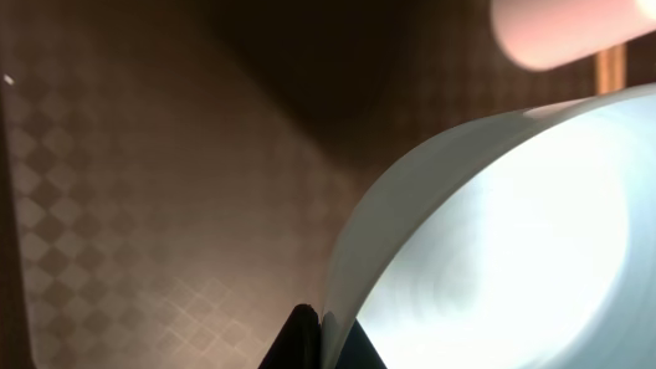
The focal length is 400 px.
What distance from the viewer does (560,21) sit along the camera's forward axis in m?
0.220

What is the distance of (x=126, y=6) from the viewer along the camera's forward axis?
0.659 ft

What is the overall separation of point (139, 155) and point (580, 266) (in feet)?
0.656

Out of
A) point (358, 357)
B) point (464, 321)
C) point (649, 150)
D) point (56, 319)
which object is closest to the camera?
point (358, 357)

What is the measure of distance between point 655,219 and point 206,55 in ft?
0.660

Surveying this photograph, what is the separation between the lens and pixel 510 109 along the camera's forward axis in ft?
0.875

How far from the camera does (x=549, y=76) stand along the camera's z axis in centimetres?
27.3

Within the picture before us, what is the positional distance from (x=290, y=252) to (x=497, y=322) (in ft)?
0.434

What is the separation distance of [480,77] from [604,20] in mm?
70

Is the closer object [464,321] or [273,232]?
[464,321]

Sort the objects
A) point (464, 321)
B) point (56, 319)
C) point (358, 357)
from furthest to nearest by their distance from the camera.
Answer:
point (56, 319) → point (464, 321) → point (358, 357)

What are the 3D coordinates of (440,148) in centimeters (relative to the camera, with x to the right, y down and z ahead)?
(2.5, -0.8, 9.2)

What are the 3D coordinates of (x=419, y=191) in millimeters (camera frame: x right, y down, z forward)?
(18, 1, 79)

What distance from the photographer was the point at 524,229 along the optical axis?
119 mm

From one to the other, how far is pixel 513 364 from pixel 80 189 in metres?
0.209

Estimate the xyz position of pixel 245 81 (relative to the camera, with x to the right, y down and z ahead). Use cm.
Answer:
(-4.5, -5.7, 22.0)

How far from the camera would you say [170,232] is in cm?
21.8

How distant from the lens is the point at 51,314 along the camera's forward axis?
20.6 cm

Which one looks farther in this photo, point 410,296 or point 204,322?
point 204,322

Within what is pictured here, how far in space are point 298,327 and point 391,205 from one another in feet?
0.102

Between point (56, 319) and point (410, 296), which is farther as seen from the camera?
point (56, 319)

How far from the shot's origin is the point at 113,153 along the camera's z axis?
20.6cm

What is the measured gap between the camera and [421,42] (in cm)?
24.6
